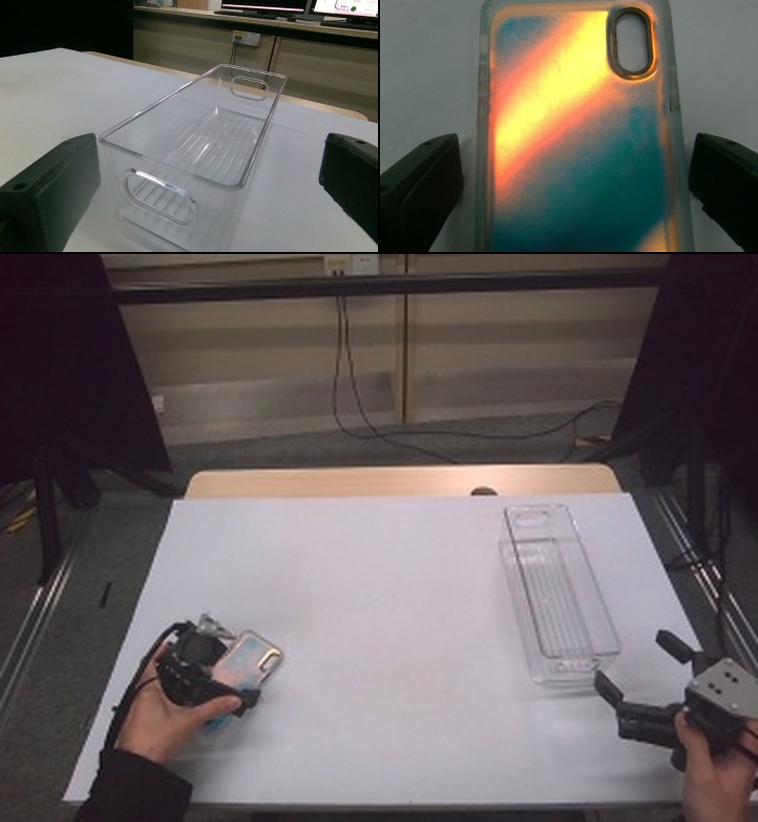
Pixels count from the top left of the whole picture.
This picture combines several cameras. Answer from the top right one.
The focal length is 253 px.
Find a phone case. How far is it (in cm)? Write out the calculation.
Location: (577, 147)
Endpoints: (477, 128), (681, 128)
Size in the image = 681 - 477 = 204 px
Actual size ~ 9.0 cm
Depth = focal length * actual size / size in the image = 253 * 9.0 / 204 = 11.2 cm
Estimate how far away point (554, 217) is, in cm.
10.6
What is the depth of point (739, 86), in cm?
10.9
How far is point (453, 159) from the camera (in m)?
0.083
